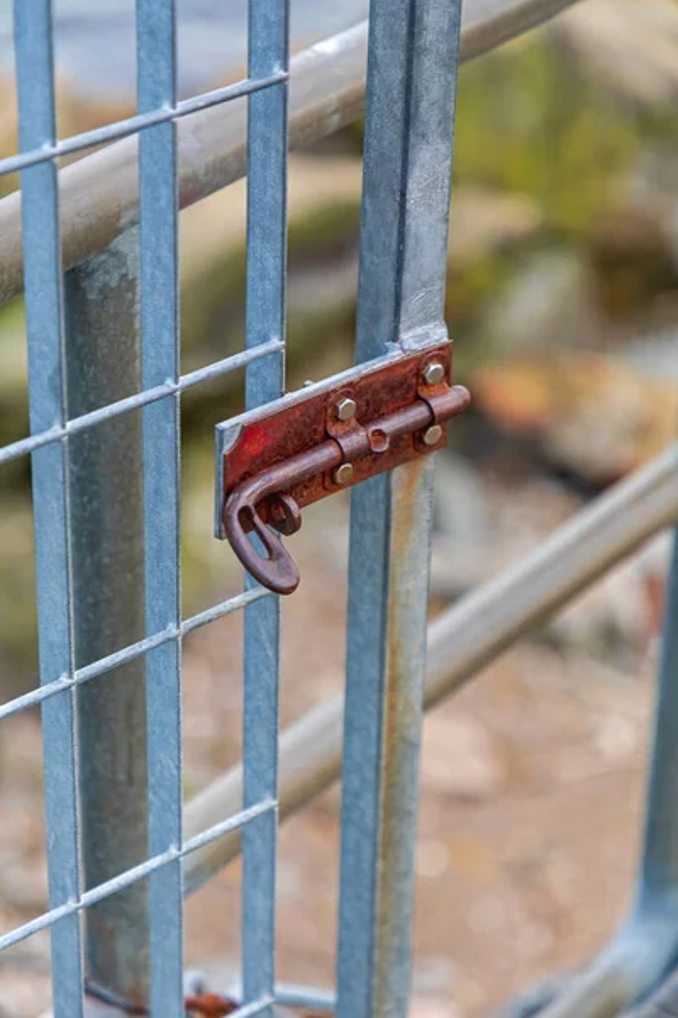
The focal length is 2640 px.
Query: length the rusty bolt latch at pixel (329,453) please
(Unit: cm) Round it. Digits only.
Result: 15
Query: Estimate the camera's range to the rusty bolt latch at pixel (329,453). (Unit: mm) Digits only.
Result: 1408
